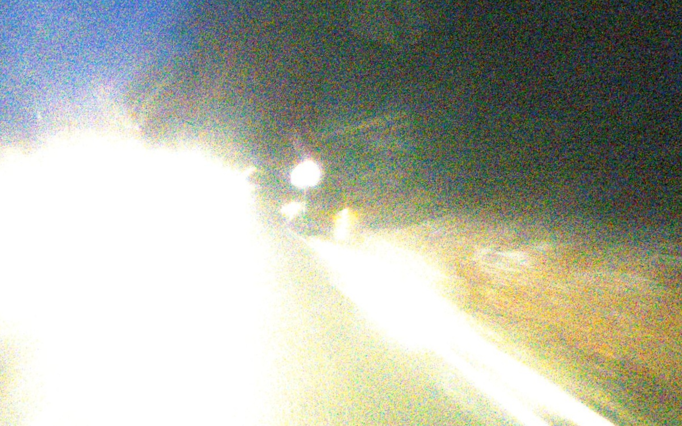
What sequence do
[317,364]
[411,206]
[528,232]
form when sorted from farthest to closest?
[411,206] > [528,232] > [317,364]

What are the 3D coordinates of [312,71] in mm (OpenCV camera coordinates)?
(-1671, -7800, 52875)

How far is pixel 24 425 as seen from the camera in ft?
20.7

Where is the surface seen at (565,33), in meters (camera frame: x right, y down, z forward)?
(5.07, -3.89, 21.08)

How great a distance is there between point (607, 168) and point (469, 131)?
12.1m

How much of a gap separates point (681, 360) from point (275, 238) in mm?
46050

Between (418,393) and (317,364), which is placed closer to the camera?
(418,393)

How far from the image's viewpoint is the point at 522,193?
22.9 m

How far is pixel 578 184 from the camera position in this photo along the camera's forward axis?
18627 mm

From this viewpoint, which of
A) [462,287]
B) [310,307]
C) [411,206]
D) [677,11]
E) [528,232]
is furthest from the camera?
[411,206]

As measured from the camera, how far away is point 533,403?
23.0 ft

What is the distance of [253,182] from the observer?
173ft

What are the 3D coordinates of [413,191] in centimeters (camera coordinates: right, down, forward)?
(405, -117, 5203)

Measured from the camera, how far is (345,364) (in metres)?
8.69

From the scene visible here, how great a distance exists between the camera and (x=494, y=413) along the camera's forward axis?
22.6ft

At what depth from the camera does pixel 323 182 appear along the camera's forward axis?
53285mm

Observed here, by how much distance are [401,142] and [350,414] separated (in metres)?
45.9

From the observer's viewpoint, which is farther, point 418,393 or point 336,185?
point 336,185

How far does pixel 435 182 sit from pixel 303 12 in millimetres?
12992

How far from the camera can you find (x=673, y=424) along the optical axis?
6025 mm

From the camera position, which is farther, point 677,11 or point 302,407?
point 677,11

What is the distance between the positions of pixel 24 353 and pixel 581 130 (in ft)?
54.6

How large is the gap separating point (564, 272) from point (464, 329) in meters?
2.59
